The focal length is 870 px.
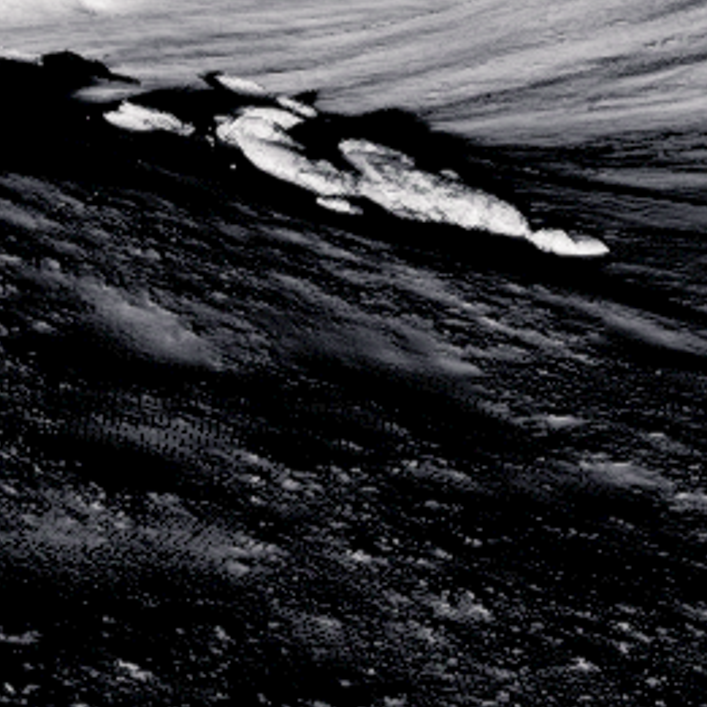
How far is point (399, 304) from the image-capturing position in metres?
6.87

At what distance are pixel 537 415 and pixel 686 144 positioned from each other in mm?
19965

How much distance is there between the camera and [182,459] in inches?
155

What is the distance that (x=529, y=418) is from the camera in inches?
209

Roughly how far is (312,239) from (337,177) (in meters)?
3.05

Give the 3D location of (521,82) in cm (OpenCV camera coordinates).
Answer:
(819, -1332, 4173)

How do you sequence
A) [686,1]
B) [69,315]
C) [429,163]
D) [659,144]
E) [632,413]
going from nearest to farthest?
[69,315]
[632,413]
[429,163]
[659,144]
[686,1]

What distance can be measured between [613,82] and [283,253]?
32909mm

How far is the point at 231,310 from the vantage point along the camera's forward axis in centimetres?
589

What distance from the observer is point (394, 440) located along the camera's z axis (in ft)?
15.2

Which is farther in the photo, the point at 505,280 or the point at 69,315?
the point at 505,280

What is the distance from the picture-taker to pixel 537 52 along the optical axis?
48.9 m

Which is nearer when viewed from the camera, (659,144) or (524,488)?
(524,488)

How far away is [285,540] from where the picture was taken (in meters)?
3.46

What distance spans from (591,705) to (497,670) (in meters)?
0.32

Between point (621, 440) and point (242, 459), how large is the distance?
235 cm

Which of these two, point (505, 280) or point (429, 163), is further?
point (429, 163)

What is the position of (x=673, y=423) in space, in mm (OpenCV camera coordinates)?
(2007, 426, 5484)

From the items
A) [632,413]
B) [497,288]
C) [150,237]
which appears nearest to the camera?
[632,413]

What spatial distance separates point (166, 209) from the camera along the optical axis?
25.3ft

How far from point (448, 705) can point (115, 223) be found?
17.2 ft

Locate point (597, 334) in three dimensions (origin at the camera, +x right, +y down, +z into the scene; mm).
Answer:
(1993, -175, 7100)

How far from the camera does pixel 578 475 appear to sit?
468 centimetres
